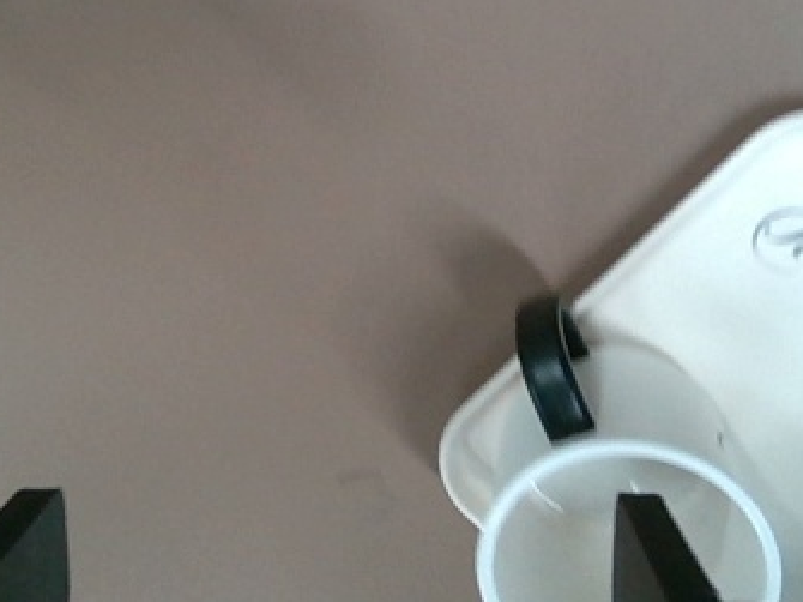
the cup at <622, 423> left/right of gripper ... Right
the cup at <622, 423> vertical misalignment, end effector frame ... 0.024 m down
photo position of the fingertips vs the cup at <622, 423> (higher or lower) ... Lower
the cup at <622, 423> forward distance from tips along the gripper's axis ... 0.134 m
